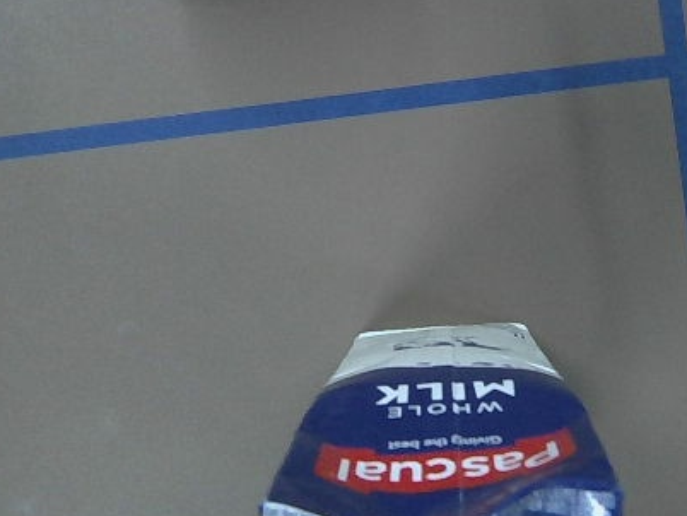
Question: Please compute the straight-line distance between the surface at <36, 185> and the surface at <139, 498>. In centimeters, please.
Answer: about 14.4 centimeters

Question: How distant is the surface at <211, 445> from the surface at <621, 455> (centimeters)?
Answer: about 17.8 centimeters

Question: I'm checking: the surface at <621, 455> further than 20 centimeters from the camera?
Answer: yes

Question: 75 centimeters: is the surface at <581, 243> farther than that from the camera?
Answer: no

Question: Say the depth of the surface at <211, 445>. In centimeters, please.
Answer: about 35.9 centimeters

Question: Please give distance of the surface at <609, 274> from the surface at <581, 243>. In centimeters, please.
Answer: about 1.8 centimeters

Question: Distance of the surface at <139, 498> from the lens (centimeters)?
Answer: about 36.3 centimeters

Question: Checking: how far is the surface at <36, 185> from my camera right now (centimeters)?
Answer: about 36.3 centimeters

